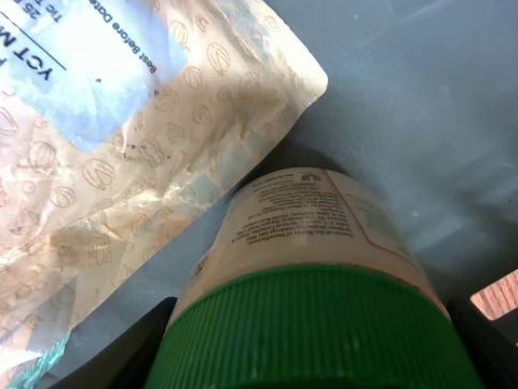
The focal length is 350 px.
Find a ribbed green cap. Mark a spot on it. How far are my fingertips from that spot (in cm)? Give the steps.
Where the fingertips would meet: pixel (290, 319), depth ≈ 9.5 cm
Ribbed green cap: pixel (305, 325), depth ≈ 5.4 cm
Ahead = object depth − fingertip depth = 5.4 − 9.5 = -4.1 cm
Right of the fingertips ≈ 0.3 cm
Down from the fingertips ≈ -1.4 cm
Straight-line distance = √(ahead² + right² + down²) = √((-4.1)² + 0.3² + (-1.4)²) = 4.3 cm
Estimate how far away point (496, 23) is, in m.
0.121
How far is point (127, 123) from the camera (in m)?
0.082
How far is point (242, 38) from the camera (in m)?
0.099
